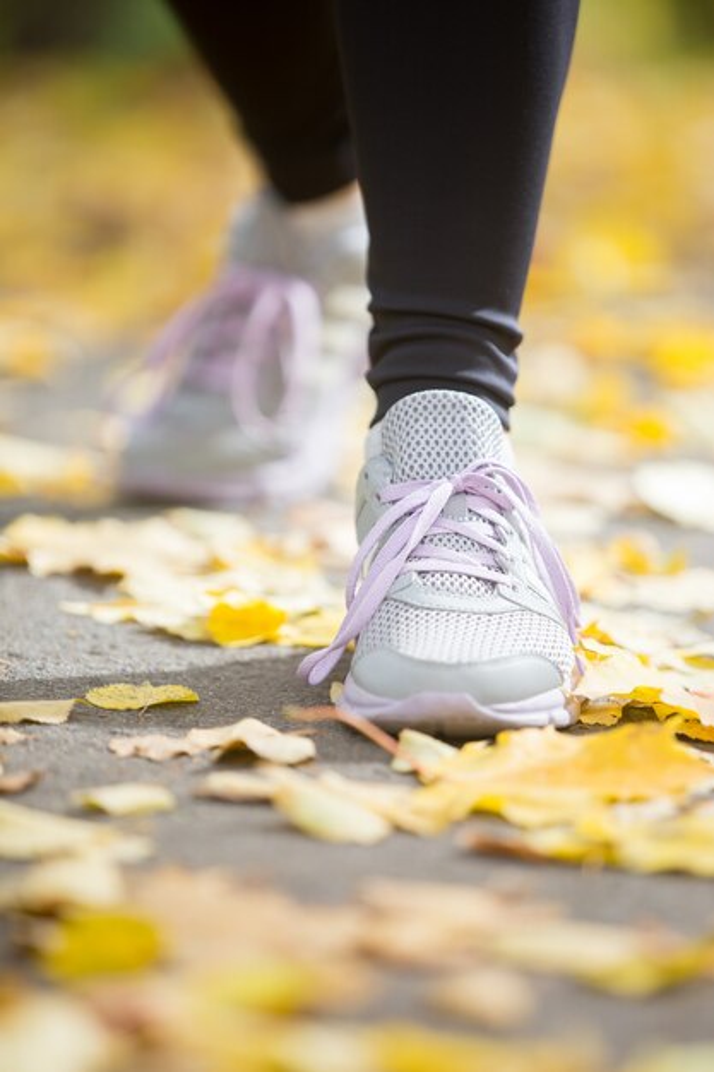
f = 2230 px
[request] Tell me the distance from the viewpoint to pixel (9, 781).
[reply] 80.5 centimeters
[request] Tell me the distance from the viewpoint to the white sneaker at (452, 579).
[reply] 89.9 centimeters
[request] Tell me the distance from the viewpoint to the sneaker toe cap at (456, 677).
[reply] 86.2 centimeters
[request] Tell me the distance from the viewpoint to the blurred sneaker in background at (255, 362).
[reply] 130.4 centimeters
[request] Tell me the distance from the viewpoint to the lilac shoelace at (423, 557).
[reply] 90.6 centimeters
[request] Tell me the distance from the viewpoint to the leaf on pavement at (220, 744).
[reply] 84.9 centimeters
